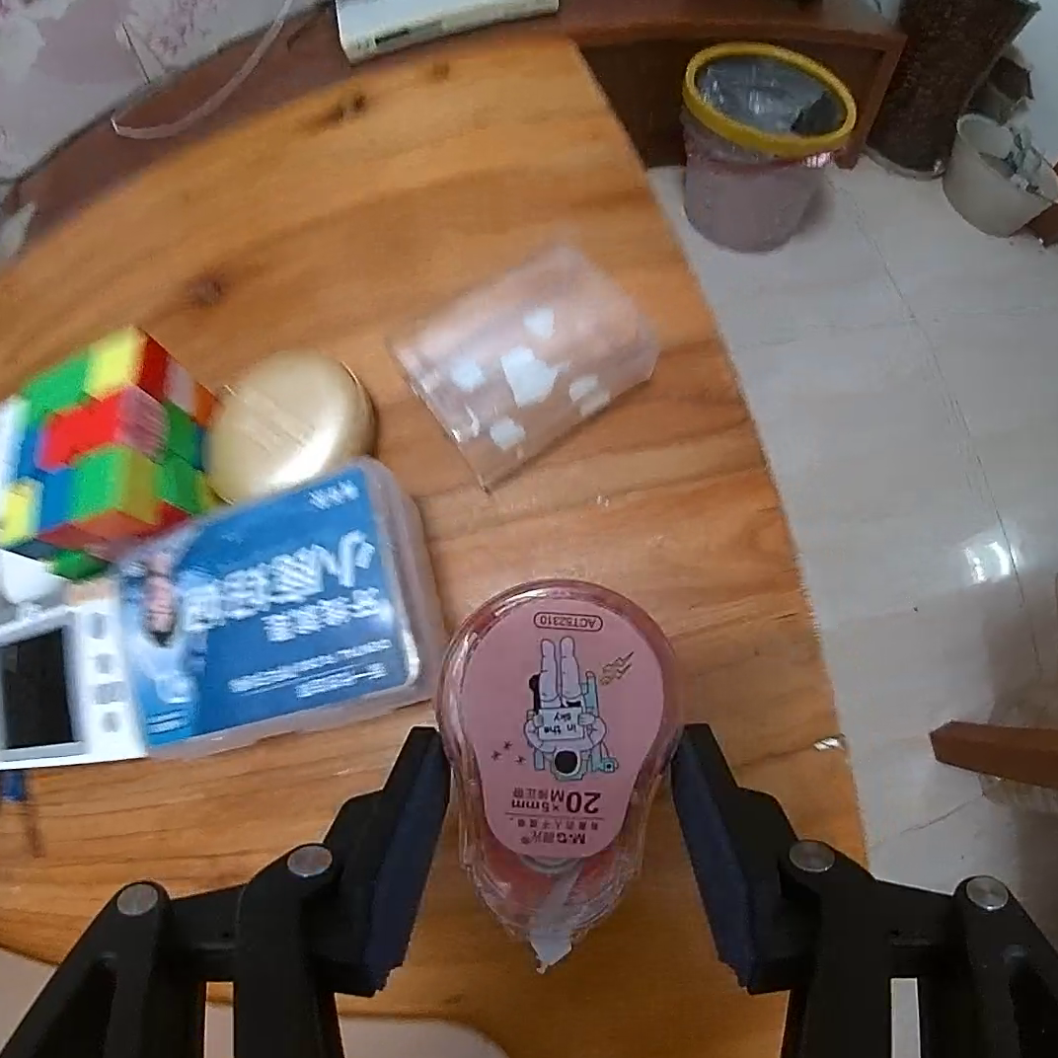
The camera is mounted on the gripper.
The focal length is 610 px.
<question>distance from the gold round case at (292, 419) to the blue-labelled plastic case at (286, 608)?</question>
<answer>2.4 inches.</answer>
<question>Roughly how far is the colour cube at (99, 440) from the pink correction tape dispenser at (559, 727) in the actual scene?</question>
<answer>5.3 inches.</answer>
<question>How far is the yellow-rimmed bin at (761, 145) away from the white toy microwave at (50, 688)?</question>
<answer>35.7 inches.</answer>
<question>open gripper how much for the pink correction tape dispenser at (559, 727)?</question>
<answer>1.6 inches.</answer>
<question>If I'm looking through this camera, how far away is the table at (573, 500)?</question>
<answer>6.5 inches.</answer>
